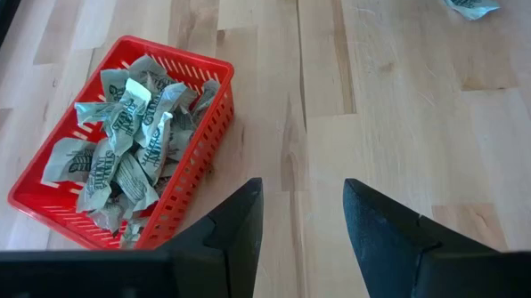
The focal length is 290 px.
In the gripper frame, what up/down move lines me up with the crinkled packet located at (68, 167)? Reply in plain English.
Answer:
For the arm to point straight at the crinkled packet located at (68, 167), its up/down shift in the end effector's frame is 35mm down.
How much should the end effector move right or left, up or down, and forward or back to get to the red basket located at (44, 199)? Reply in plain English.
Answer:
Should be 183mm to the left, 58mm down and 86mm forward.
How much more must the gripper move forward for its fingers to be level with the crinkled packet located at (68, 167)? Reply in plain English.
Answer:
93mm or so.
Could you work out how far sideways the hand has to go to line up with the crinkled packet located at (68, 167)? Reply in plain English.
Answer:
164mm to the left to line up with the crinkled packet located at (68, 167).
